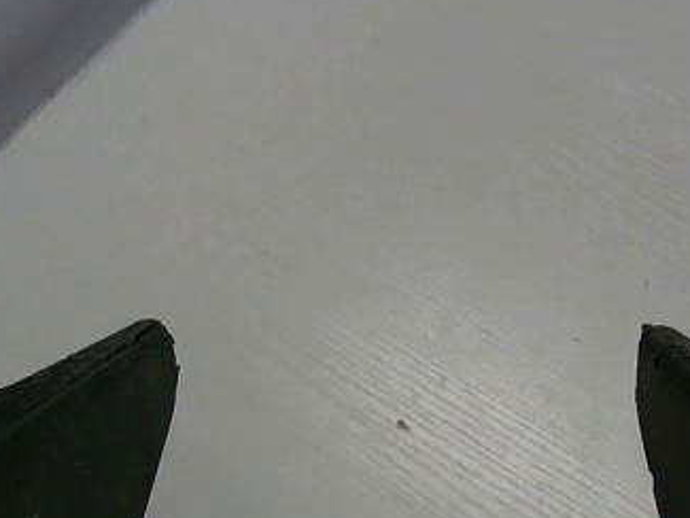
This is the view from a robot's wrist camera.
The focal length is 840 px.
In this photo, does point (684, 463) lie less than 5 cm from the point the shot was taken from? Write 1 for yes and 0 for no. -> 0
Between point (684, 463) and point (190, 383), what's the distance? -> about 33.0 cm
From where this photo was taken, how far away is point (553, 264)? -> about 44.2 cm
If you measured from the camera, would point (134, 378) or point (582, 192) be closer? -> point (134, 378)
Is the camera closer to point (665, 383) than to point (253, 449)? Write 1 for yes and 0 for no. -> 1
